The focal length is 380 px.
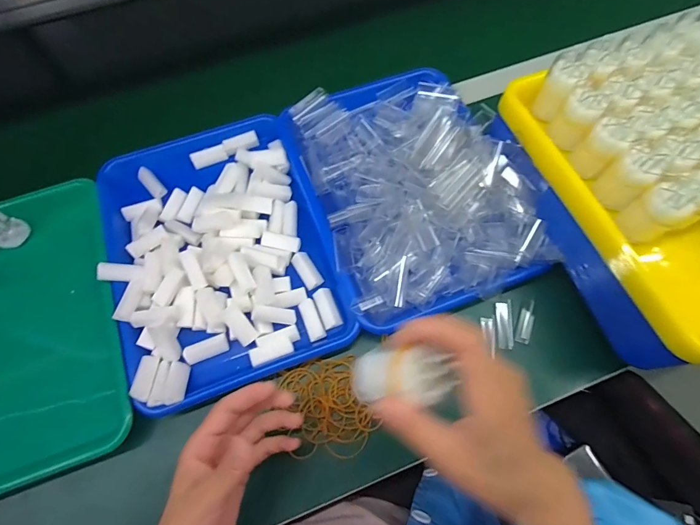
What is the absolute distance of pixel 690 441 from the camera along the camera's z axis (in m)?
0.556

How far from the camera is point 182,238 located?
467 mm

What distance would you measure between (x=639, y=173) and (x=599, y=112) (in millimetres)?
73

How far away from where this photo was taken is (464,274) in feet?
1.377

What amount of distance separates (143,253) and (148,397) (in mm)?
166

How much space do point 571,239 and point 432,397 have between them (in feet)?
0.885

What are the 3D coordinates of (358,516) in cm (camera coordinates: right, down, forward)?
(0.8, 26.5, 39.4)

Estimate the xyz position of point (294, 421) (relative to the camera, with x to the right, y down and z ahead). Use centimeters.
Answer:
(-4.8, 13.8, 32.9)

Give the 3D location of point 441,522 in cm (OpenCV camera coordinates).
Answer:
(9.3, 26.4, 38.4)

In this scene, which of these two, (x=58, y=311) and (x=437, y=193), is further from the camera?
(x=58, y=311)

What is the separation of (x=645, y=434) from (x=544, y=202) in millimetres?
458

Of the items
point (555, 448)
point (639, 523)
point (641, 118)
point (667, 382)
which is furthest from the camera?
point (667, 382)

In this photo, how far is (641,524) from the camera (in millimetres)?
253

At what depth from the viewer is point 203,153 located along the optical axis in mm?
510

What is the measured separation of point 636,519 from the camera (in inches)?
10.12

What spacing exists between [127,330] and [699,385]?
193.0 centimetres

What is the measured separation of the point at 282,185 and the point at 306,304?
0.164 meters

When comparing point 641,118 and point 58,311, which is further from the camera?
point 58,311

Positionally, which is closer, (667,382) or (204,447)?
(204,447)

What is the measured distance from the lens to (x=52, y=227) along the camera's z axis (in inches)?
19.11

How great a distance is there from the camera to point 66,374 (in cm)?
51.7

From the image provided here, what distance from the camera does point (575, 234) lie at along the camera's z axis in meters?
0.394

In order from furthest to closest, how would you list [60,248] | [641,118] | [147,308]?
[60,248]
[147,308]
[641,118]
